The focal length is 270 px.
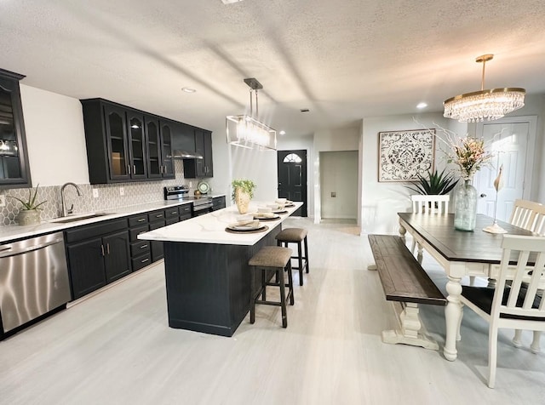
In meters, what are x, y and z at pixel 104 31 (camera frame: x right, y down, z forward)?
(-1.17, -1.19, 1.85)

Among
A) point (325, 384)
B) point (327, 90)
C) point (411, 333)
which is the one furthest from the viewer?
point (327, 90)

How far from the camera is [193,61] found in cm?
238

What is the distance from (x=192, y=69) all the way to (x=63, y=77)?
4.31 ft

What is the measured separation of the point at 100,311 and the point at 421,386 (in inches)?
112

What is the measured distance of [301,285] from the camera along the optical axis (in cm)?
318

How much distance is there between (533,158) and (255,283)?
4.72 metres

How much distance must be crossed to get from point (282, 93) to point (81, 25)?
2.14m

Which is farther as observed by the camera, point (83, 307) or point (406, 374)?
point (83, 307)

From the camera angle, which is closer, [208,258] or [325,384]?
[325,384]

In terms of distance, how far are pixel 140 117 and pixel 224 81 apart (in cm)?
191

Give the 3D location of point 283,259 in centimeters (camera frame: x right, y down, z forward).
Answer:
(9, 50, 230)

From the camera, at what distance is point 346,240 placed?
203 inches

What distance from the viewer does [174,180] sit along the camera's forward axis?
17.8 ft

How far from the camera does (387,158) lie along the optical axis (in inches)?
199

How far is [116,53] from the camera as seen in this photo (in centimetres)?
218

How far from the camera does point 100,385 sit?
1.72 metres

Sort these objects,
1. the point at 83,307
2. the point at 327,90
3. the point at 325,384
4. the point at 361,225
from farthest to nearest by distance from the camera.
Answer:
the point at 361,225
the point at 327,90
the point at 83,307
the point at 325,384

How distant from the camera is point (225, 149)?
654cm

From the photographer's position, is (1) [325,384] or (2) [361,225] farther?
(2) [361,225]

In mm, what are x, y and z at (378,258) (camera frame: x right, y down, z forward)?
(1074, 565, 2691)

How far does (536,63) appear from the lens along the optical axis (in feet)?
8.67

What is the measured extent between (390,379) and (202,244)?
5.37ft
